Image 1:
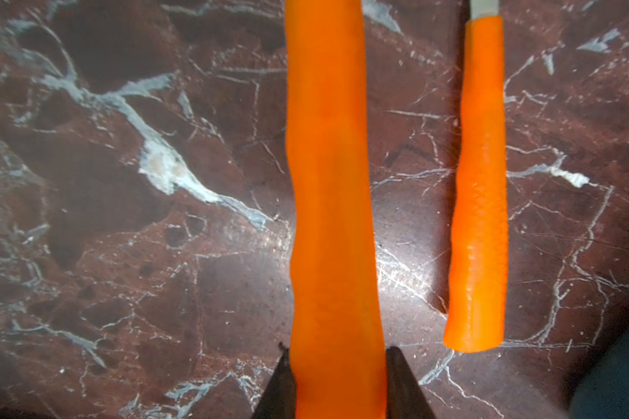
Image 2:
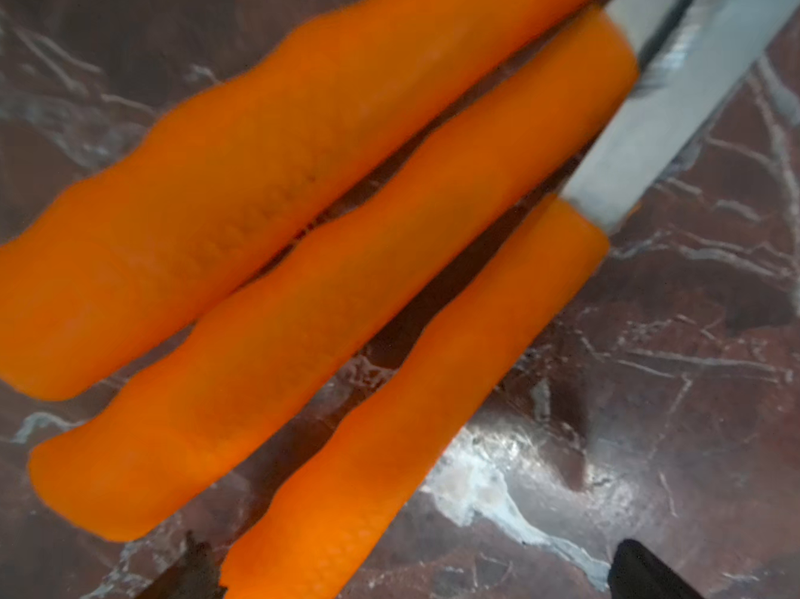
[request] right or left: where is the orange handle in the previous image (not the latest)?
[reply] right
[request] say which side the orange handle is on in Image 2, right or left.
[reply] left
